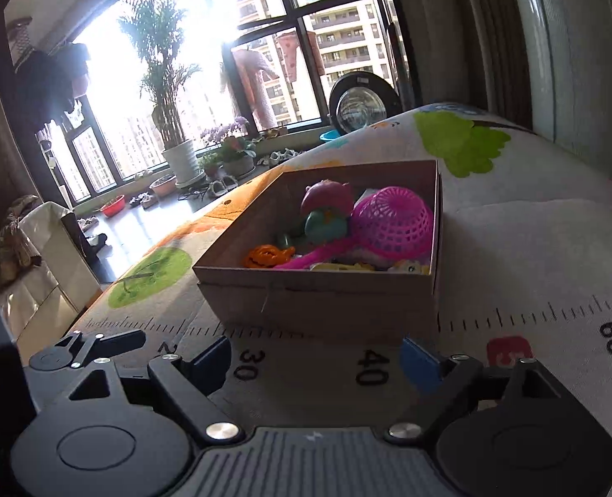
- Quick one: depth of the spot at [97, 201]? Give it in metres. Just the number.
= 3.21
- Quick one: depth of the spot at [138, 201]? Give it in metres. Just the number.
= 2.79
- Quick one: depth of the spot at [129, 127]? Give it in metres. Just the number.
= 2.69
